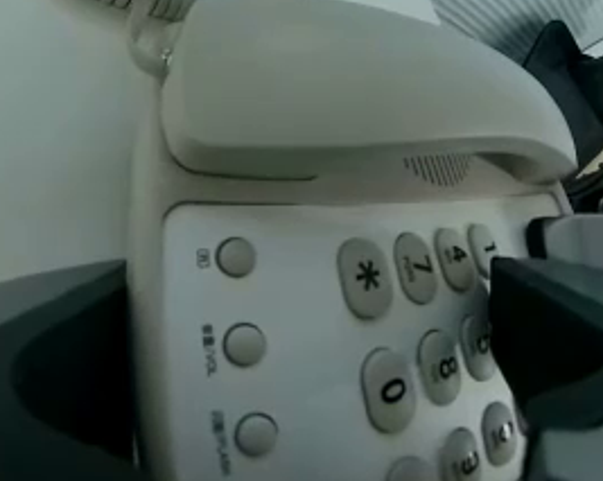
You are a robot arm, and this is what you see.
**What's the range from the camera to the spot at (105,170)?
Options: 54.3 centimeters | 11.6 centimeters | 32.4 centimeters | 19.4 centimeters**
11.6 centimeters

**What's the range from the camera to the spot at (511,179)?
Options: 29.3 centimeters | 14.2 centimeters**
14.2 centimeters

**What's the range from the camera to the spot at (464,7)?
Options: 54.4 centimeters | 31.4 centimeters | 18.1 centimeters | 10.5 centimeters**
54.4 centimeters

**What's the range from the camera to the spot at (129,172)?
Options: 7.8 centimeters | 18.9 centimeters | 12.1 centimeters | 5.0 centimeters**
12.1 centimeters

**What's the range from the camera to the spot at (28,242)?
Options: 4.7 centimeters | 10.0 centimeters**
10.0 centimeters

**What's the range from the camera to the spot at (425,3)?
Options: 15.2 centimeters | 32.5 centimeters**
32.5 centimeters

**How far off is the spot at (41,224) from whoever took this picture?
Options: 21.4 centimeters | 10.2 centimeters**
10.2 centimeters

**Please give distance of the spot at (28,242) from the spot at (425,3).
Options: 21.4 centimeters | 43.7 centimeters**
43.7 centimeters

